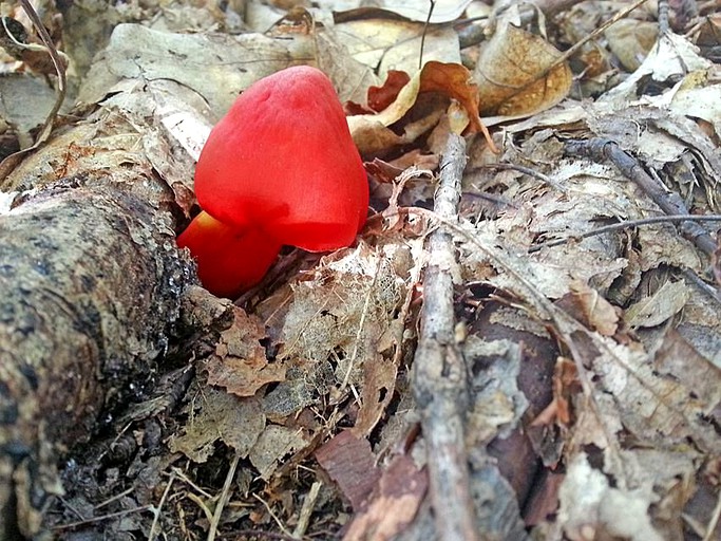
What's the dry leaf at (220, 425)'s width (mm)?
around 16 millimetres
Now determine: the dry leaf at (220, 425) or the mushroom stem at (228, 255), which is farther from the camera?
the mushroom stem
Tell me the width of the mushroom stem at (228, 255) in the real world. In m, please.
around 0.018 metres
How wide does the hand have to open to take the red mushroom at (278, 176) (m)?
around 0.032 metres
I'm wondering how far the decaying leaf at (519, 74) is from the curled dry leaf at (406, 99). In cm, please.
around 3.0 centimetres
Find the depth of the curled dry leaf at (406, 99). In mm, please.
around 221 millimetres
